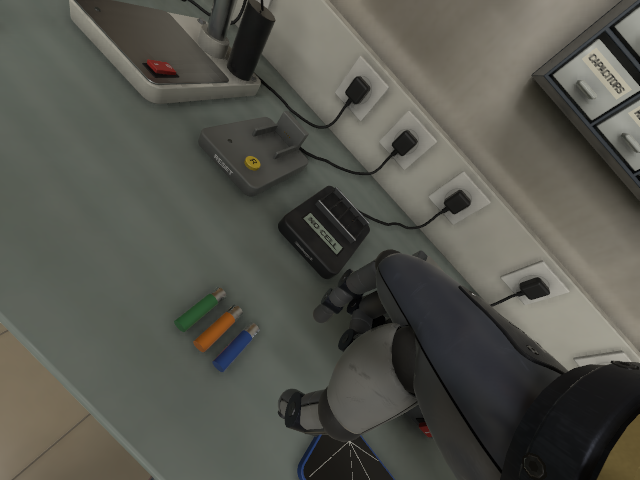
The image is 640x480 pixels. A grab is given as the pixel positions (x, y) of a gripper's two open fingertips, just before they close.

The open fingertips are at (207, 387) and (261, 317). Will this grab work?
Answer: Yes

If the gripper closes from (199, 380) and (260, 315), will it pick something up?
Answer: Yes

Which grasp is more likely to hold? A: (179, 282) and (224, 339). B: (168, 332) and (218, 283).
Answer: B

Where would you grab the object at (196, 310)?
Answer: [[168, 333], [227, 290]]

